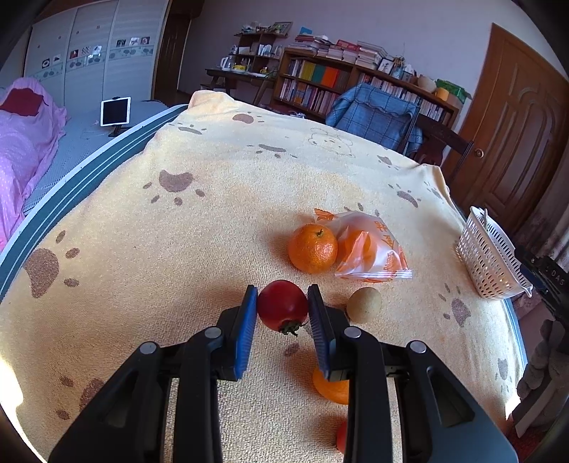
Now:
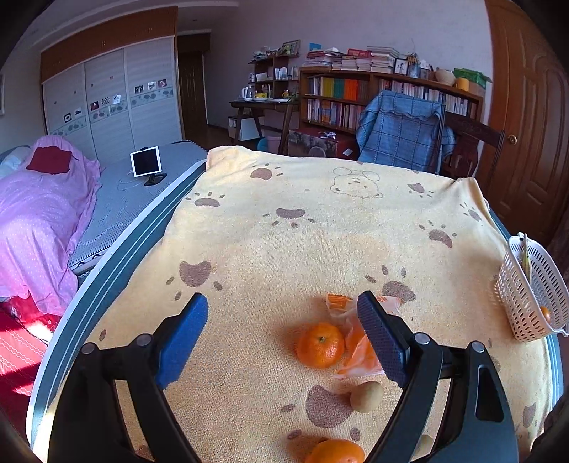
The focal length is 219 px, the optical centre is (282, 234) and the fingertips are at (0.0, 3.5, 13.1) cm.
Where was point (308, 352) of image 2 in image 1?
[304, 248]
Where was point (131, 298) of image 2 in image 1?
[102, 198]
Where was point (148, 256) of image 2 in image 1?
[126, 163]
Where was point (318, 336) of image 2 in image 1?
[315, 231]
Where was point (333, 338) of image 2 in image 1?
[329, 235]
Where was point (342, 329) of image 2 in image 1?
[335, 232]
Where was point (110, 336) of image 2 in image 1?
[70, 238]
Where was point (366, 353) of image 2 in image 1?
[363, 251]
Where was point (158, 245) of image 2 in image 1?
[138, 155]
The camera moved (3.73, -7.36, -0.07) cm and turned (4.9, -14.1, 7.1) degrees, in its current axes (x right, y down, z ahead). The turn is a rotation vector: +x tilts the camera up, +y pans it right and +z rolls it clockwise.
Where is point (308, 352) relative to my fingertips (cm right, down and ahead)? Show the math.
Same point in image 1: (304, 248)
Lens distortion: too large to triangulate
Depth by eye ≈ 15.2 cm
Right of the camera ≈ 2.0 cm
Down from the camera ≈ 9.1 cm
Offset = (right, down, depth) − fingertips = (2.0, 9.1, 15.2) − (0.0, 3.5, 13.1) = (2.0, 5.6, 2.1) cm
Between the fingers? no
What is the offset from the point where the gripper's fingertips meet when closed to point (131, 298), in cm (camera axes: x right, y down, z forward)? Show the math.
Same point in image 1: (102, 198)
Lens distortion: too large to triangulate
Depth by eye ≈ 19.7 cm
Right of the camera ≈ -17.1 cm
Down from the camera ≈ 7.2 cm
Offset = (right, down, depth) − fingertips = (-17.1, 7.2, 19.7) − (0.0, 3.5, 13.1) = (-17.1, 3.7, 6.6) cm
Between the fingers? no
